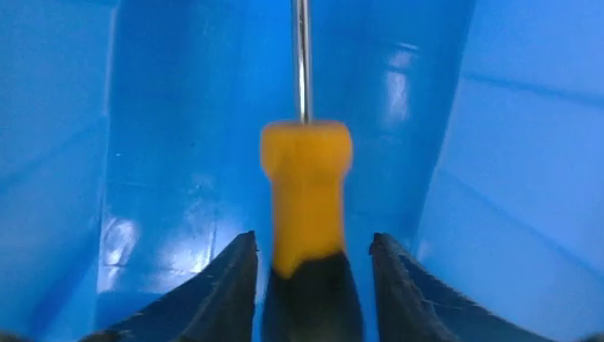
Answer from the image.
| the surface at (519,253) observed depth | 157 mm |
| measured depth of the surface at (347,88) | 191 mm |
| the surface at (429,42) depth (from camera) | 190 mm |
